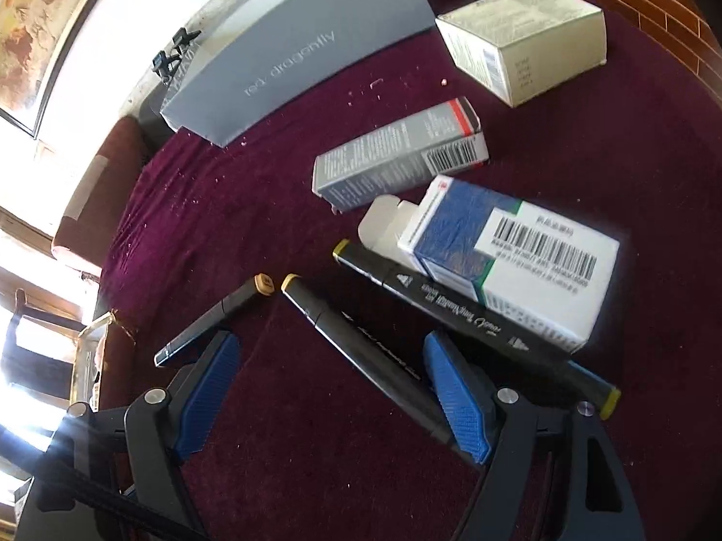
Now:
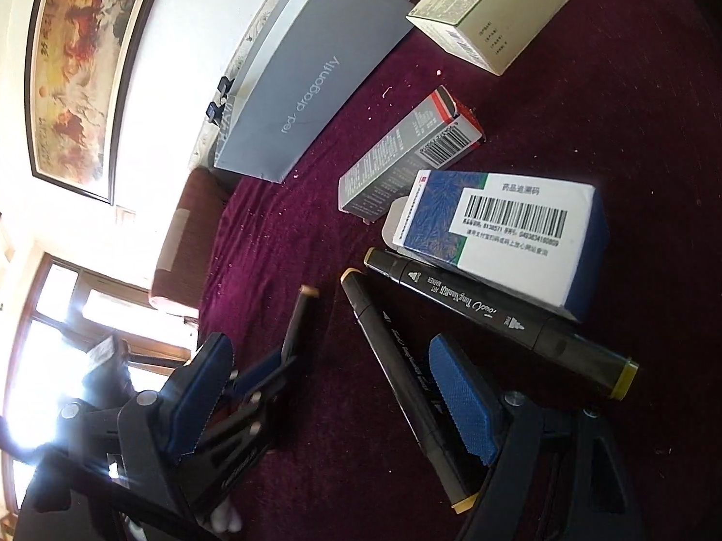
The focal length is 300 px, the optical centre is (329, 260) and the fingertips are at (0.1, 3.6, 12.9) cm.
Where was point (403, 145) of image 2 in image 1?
[409, 142]
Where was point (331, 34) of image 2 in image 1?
[333, 11]
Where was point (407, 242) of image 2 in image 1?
[419, 248]
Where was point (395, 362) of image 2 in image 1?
[370, 358]
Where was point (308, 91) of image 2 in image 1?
[289, 58]
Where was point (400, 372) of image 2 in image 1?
[379, 368]
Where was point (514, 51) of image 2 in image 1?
[532, 90]
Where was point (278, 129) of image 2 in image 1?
[241, 90]
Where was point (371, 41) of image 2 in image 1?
[374, 29]
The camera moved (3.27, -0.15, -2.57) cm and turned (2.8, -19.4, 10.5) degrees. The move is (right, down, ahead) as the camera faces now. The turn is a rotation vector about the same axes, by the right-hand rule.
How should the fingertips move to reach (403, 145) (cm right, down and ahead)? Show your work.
Same point in image 1: (409, 142)
Lens distortion: small
With the camera's turn undone = (409, 142) rotated by (-2.8, 19.4, -10.5) degrees = (503, 118)
Shift in x = 503 − 403 = 100 px
Pixels from centre = 503 − 329 = 174 px
Depth = (focal length × move right − pixels from centre × move ahead) / shift = (300 × 3.27 − 174 × (-2.57)) / 100 = (981 − (-447.18)) / 100 = 1428.18 / 100 = 14.3 cm
Right of the camera ≈ 3.8 cm
Down from the camera ≈ -5.9 cm
From the fingertips = (right, down, depth) − fingertips = (3.8, -5.9, 14.3) − (0.1, 3.6, 12.9) = (3.7, -9.5, 1.4) cm
Is that point where the fingertips would close? no
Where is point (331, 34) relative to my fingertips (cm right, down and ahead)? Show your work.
Same point in image 1: (333, 11)
Lens distortion: too large to triangulate
Depth ≈ 21.0 cm
Right of the camera ≈ 0.2 cm
Down from the camera ≈ -20.0 cm
From the fingertips = (right, down, depth) − fingertips = (0.2, -20.0, 21.0) − (0.1, 3.6, 12.9) = (0.1, -23.6, 8.1) cm
Is that point where the fingertips would close? no
